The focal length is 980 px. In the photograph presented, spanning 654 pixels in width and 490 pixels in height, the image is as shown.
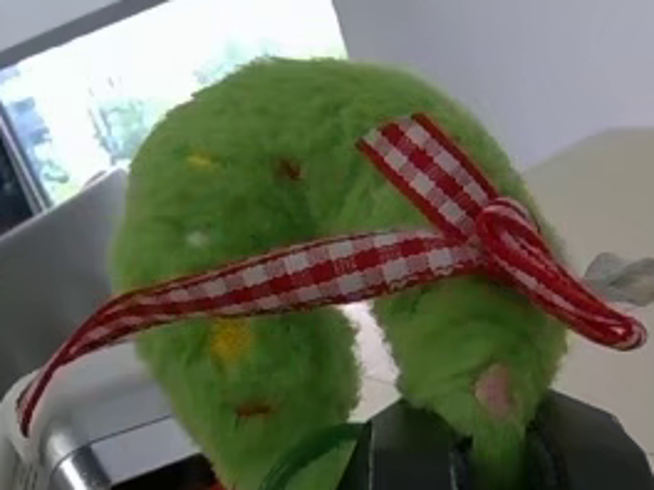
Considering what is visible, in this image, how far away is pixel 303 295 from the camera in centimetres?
9.6

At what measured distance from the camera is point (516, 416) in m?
0.083

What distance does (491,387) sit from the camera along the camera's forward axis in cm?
8.3

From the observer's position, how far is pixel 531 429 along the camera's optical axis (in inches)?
3.34

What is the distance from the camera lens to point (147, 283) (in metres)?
0.108

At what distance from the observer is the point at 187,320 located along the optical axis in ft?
0.348

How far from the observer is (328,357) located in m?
0.105

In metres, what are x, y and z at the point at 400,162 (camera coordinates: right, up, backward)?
(0.007, 0.008, -0.092)

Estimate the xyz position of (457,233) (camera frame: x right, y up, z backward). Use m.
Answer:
(0.012, 0.001, -0.087)

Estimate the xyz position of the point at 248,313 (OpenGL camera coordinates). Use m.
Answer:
(-0.008, -0.007, -0.101)

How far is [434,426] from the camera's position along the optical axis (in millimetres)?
84

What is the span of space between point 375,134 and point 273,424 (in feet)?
0.105

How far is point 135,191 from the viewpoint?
0.112m
